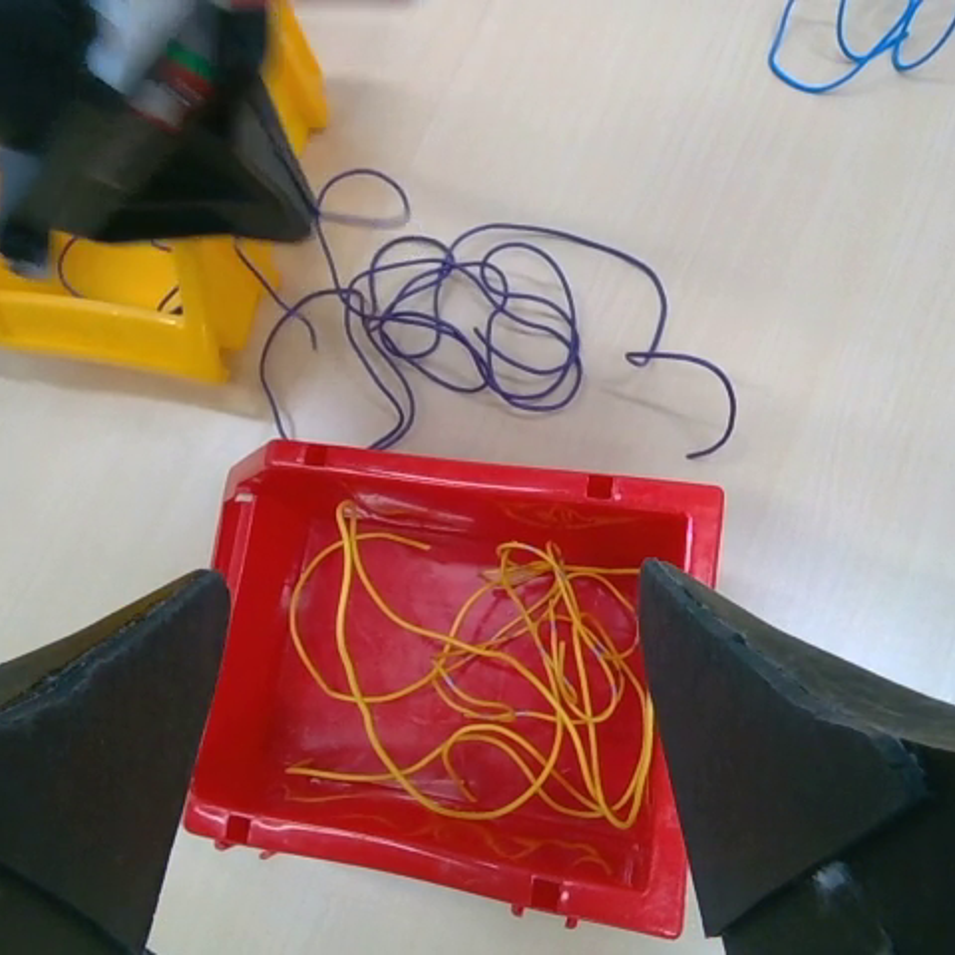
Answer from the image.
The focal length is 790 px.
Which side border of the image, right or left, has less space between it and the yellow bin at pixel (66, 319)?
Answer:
left
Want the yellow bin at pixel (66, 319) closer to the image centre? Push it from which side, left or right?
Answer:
left
